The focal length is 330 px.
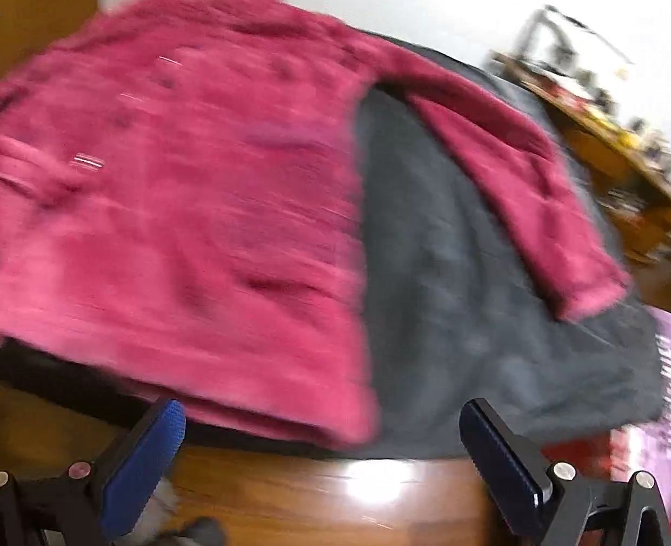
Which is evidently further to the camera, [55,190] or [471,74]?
[471,74]

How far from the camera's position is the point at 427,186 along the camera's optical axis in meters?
0.279

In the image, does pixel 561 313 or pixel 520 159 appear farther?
pixel 520 159

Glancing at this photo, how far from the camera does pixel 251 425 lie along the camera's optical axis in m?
0.145

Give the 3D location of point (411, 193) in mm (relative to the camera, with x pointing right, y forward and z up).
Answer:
(63, 269, 66)

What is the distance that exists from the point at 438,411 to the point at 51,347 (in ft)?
0.741

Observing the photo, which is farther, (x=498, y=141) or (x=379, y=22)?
(x=379, y=22)

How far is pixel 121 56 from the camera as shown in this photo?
33.0cm

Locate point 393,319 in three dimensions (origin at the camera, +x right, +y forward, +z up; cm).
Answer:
(3.6, 20.2, -2.8)

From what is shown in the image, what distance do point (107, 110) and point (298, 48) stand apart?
25.9cm

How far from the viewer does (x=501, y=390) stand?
19.0 centimetres

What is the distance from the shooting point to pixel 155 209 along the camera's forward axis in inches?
7.60

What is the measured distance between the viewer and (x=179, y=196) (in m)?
0.203

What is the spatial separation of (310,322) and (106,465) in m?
0.125

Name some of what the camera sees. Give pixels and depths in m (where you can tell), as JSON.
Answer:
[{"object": "dark cloth", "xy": [467, 268], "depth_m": 0.237}, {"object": "desk", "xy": [593, 127]}]

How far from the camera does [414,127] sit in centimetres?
33.6

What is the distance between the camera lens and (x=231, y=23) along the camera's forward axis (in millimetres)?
393

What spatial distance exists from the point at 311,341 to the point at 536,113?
61.5cm
